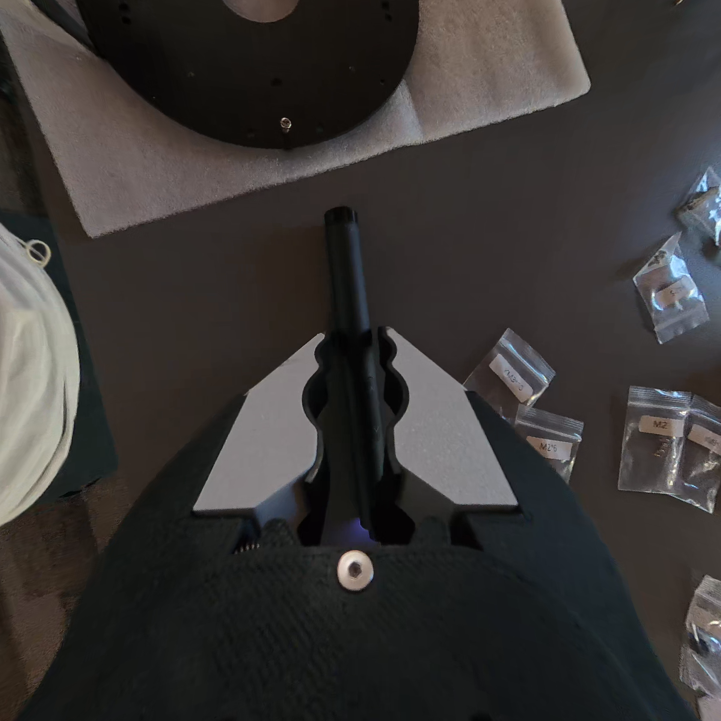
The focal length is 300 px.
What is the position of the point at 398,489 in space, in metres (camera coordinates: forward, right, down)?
(0.072, 0.009, 0.031)

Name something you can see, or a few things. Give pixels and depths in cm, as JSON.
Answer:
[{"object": "black tube", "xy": [347, 281], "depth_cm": 14.3}, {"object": "plate", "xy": [234, 78], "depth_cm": 14.1}, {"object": "foam sheet", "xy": [195, 175], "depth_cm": 14.5}]

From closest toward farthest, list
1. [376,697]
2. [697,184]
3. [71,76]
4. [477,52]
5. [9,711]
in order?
[376,697] < [71,76] < [477,52] < [697,184] < [9,711]

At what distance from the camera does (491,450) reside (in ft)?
0.249

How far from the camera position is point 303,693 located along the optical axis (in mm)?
39

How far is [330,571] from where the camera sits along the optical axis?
0.050 meters

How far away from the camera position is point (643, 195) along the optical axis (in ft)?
0.610

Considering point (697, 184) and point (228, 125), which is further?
point (697, 184)

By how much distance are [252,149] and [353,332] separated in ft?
0.341

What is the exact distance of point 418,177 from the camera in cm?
16.4

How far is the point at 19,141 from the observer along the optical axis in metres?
1.051

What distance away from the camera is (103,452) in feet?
1.000

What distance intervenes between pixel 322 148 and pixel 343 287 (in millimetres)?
76

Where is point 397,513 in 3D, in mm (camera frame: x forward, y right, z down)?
(154, 19, 78)

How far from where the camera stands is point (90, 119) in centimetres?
13.8

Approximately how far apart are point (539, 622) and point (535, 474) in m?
0.032

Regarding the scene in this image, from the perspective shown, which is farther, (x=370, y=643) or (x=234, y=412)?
(x=234, y=412)

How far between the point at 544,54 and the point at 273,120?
0.162 meters
